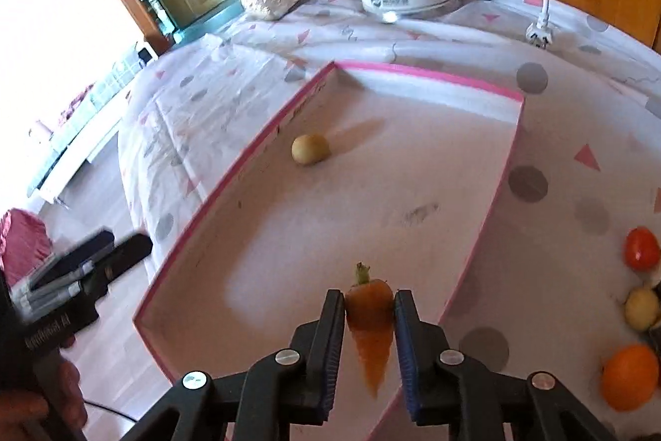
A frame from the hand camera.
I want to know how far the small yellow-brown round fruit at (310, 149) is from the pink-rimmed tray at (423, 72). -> 12 centimeters
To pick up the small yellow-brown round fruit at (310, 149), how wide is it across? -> 3 centimeters
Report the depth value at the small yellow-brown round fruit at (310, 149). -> 23 centimeters
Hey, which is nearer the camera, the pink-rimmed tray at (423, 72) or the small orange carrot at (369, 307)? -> The small orange carrot
